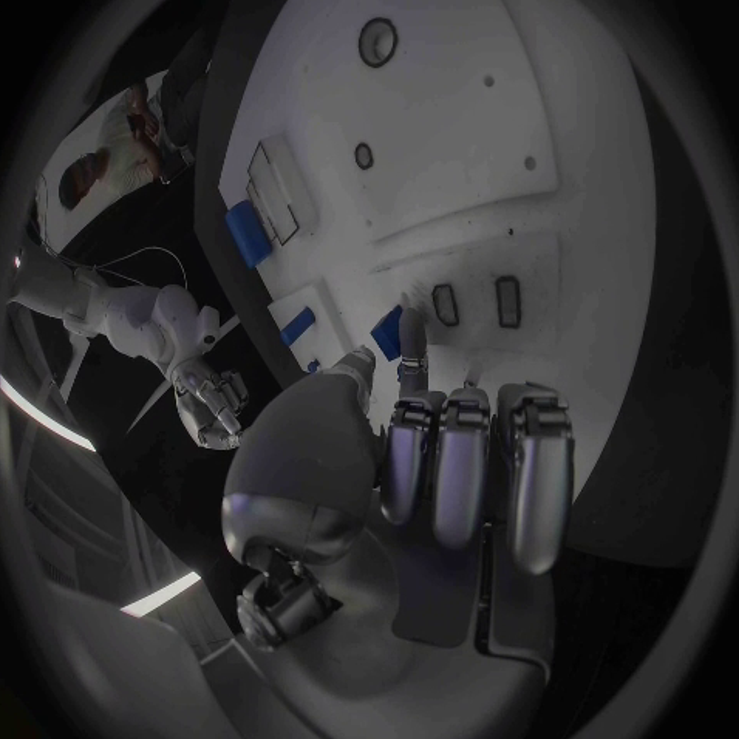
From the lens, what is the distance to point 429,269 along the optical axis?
0.115 metres

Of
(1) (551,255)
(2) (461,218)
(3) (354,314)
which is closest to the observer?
(1) (551,255)

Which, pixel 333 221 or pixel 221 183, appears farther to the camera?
pixel 221 183

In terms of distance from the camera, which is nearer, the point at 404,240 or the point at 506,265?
the point at 506,265

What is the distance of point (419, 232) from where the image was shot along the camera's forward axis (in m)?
0.113

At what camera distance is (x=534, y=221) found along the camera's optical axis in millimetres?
70

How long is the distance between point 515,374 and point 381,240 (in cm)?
11.6

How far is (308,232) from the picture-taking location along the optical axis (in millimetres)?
173

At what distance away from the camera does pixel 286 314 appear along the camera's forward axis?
27.0cm

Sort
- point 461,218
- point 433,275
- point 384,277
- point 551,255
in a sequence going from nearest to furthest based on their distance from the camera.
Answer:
point 551,255
point 461,218
point 433,275
point 384,277

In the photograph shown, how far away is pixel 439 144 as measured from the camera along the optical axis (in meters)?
0.071

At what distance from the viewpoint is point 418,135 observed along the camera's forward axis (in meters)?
0.073

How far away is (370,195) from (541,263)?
95mm

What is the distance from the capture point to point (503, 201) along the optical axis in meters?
0.074

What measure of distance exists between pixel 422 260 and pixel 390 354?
0.053 metres

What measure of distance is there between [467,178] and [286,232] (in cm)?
14.2

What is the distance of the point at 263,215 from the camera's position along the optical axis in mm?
176

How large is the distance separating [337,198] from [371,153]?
0.157ft

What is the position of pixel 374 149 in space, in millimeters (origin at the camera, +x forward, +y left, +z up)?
(89, -2, 93)

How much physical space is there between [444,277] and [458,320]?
24 mm

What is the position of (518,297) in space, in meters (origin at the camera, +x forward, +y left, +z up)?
(0.087, -0.074, 0.029)

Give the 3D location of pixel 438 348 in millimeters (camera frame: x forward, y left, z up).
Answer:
(158, -53, 13)

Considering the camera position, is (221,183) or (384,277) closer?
(384,277)
